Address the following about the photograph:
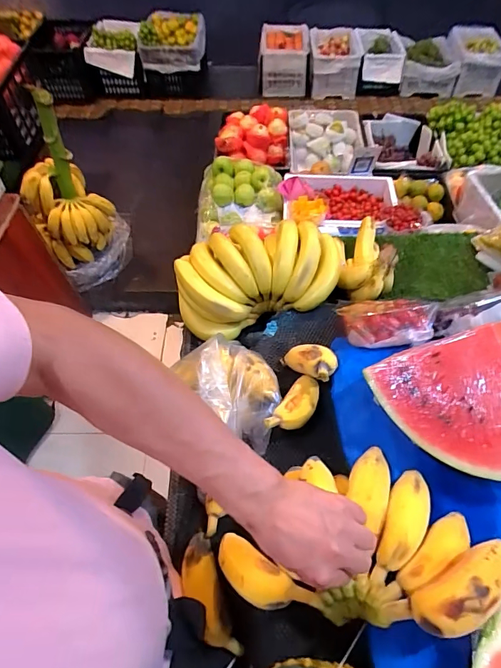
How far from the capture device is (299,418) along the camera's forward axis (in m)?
0.537

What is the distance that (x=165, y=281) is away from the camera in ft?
6.373

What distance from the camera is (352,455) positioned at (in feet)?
1.594

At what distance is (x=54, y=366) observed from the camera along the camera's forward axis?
0.312m

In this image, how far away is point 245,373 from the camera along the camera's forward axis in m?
0.595

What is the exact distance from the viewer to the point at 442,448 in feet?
1.345

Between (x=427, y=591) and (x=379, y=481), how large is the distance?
110 millimetres

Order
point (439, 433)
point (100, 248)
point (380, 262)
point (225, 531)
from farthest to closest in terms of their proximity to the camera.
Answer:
point (100, 248), point (380, 262), point (225, 531), point (439, 433)

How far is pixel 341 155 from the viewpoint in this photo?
2061 millimetres

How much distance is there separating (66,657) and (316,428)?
39.9cm

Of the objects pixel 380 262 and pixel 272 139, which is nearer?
pixel 380 262

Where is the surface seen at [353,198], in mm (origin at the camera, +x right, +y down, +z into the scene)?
(410, -527, 1610)

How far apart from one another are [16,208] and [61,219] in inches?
14.62

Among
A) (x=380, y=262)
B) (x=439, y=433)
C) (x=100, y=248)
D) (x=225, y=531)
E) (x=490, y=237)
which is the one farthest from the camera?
(x=100, y=248)

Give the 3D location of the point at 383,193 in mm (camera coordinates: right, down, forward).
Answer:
(530, -550, 1613)

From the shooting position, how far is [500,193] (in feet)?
5.245

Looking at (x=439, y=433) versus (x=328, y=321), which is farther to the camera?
(x=328, y=321)

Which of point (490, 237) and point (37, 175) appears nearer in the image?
point (490, 237)

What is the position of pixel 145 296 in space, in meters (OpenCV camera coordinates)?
(-0.501, -0.176, 1.991)

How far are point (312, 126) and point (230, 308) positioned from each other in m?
1.786

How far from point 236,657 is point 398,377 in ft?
1.345

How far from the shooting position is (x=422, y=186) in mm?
1785
